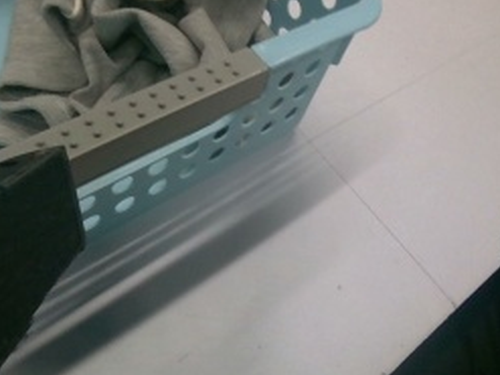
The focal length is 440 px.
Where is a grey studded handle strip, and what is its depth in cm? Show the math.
Pixel: (128, 126)
Endpoints: (123, 98), (147, 152)
Size in the image = sqrt((147 - 123)**2 + (152 - 98)**2) = 59 px
Actual size ~ 1.6 cm
Depth = focal length * actual size / size in the image = 440 * 1.6 / 59 = 11.9 cm
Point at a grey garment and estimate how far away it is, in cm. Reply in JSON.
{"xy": [122, 21], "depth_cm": 18.4}
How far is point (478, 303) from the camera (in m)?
0.220
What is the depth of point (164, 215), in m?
0.193
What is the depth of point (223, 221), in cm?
19.7
